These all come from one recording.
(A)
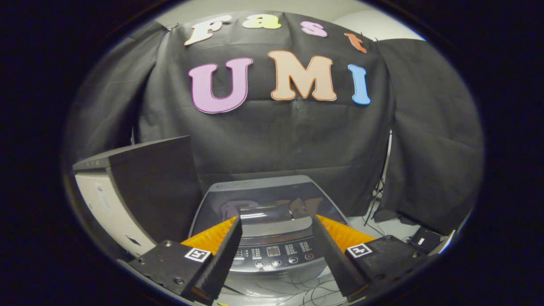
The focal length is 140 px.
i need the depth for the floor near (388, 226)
Its depth is about 76.3cm.
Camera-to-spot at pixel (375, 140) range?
Estimated at 73.1cm.
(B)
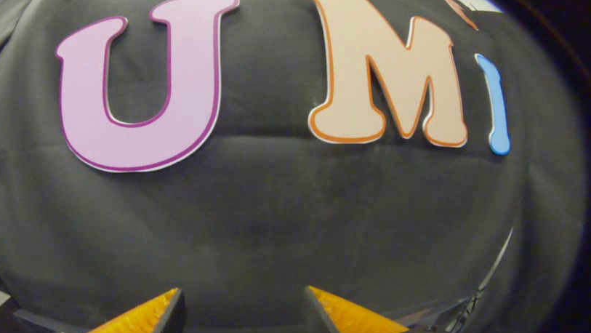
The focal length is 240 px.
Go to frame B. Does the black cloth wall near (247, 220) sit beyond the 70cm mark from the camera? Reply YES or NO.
NO
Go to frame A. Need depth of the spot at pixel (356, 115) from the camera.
67.1cm, roughly.
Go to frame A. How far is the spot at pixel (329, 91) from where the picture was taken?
I'd estimate 60.7cm.
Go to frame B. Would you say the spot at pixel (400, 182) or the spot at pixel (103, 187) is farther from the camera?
The spot at pixel (400, 182), I'd say.
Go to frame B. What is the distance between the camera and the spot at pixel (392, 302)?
Approximately 39.1cm.
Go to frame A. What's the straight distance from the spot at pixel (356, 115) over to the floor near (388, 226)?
111.9cm
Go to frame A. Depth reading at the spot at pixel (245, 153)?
Its depth is about 65.2cm.
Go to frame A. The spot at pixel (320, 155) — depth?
Around 70.3cm.
